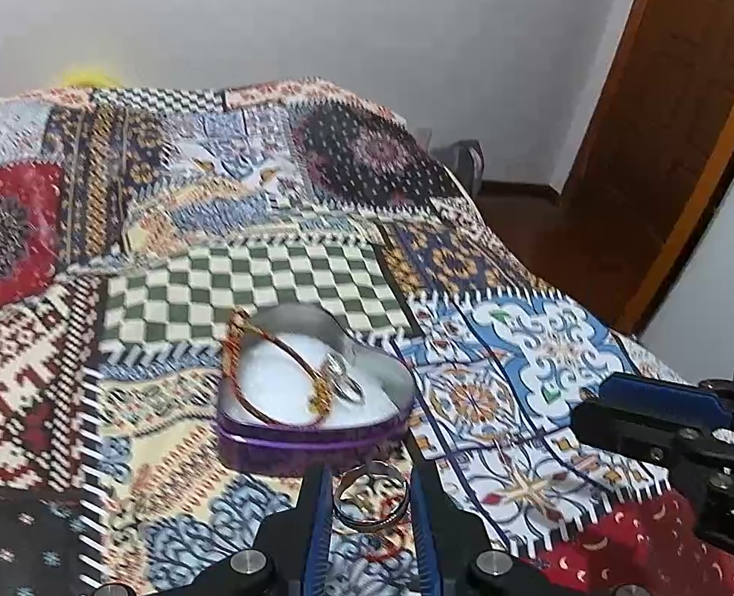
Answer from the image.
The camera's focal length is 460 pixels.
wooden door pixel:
column 693, row 68
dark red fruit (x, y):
not found
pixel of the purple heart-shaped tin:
column 313, row 436
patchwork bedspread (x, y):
column 254, row 283
